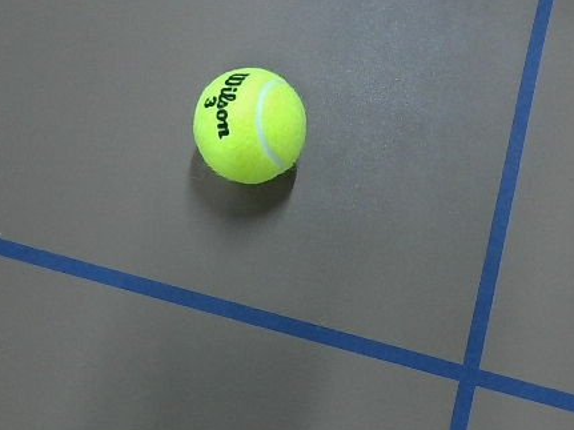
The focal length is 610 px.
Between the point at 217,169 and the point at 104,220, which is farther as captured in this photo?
the point at 104,220

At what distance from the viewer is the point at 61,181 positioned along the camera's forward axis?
403 millimetres

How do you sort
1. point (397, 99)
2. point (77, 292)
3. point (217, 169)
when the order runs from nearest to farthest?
point (217, 169) < point (77, 292) < point (397, 99)

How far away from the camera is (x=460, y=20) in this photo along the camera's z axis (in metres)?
0.426

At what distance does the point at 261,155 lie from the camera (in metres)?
0.349

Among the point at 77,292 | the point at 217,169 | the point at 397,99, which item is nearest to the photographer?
the point at 217,169

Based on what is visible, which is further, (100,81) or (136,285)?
(100,81)

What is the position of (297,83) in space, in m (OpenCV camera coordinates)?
(0.007, -0.090, 0.416)

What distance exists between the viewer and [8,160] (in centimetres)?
40.7

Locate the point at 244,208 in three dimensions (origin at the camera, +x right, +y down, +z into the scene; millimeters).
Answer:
(-27, -4, 398)

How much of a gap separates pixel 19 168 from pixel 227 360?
0.602 feet

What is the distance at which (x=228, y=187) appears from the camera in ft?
1.315

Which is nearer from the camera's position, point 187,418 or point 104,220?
point 187,418

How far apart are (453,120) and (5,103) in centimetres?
29.9

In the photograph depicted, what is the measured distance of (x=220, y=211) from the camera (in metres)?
0.398

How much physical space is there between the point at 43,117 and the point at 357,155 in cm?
21.0

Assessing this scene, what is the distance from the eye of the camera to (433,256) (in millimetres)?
390

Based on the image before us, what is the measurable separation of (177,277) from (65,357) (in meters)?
0.081

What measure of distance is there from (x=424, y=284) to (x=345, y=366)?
0.071m

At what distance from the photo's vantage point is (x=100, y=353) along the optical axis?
0.379m

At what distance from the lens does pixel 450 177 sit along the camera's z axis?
40.1 cm

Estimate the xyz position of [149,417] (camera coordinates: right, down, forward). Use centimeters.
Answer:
(-8.1, 12.1, 37.1)

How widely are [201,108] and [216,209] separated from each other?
0.072 metres
